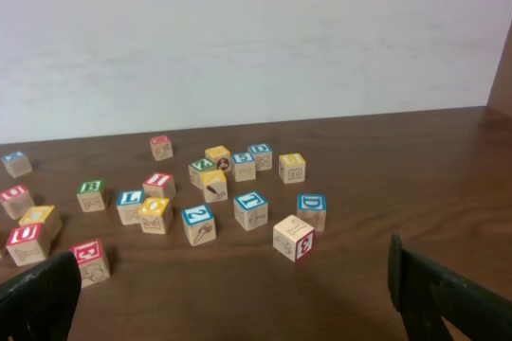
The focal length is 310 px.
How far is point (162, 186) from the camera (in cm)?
39.0
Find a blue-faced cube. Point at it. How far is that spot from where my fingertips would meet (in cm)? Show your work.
Where the fingertips would meet: at (231, 282), depth ≈ 9.5 cm
Blue-faced cube: at (250, 204), depth ≈ 34.8 cm
Forward = object depth - fingertip depth = 34.8 - 9.5 = 25.3 cm
Right of the fingertips ≈ 2.1 cm
Down from the fingertips ≈ 0.5 cm
Distance = sqrt(forward^2 + right^2 + down^2) = sqrt(25.3^2 + 2.1^2 + 0.5^2) = 25.4 cm
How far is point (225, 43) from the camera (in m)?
0.545
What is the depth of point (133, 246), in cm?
34.3
